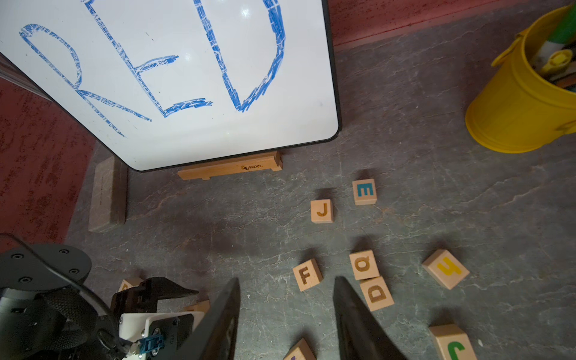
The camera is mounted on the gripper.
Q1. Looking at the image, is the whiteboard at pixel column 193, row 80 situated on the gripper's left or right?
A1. Left

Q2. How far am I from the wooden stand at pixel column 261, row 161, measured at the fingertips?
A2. 24 cm

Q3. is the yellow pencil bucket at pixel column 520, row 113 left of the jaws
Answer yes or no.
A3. No

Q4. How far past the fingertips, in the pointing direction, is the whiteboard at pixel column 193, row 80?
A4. 22 cm

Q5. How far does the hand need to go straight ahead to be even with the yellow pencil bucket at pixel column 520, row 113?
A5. 15 cm

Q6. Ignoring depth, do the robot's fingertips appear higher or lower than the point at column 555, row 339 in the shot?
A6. Higher

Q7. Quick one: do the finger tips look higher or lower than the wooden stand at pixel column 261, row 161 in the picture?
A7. Lower

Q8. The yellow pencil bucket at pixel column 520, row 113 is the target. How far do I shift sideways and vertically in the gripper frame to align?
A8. 24 cm to the right, 5 cm up

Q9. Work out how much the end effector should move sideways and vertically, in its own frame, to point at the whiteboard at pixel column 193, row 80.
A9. 12 cm to the left, 7 cm up

